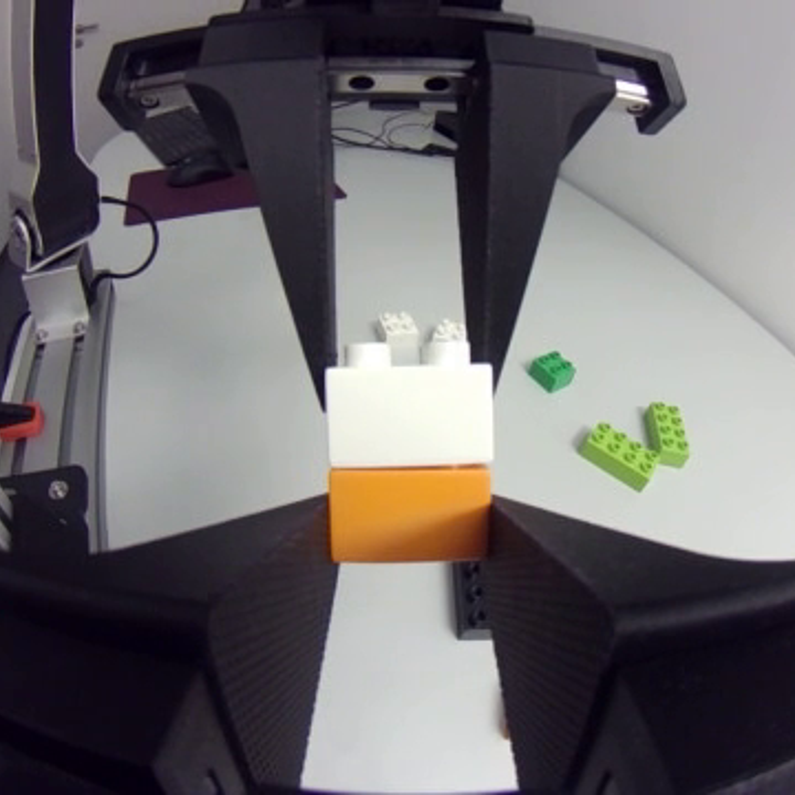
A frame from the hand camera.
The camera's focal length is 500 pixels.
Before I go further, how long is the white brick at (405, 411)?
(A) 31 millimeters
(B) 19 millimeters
(A)

